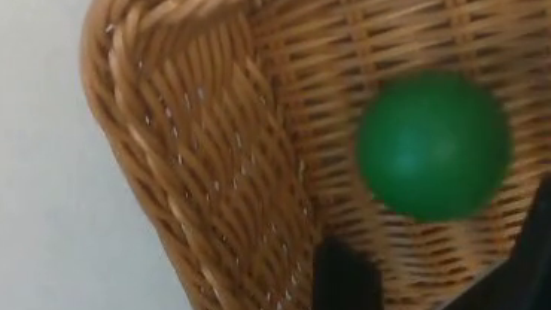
What does the ball at pixel (435, 145) measure across? (Unit: millimetres) No need to be exact. Answer: Roughly 45 mm.
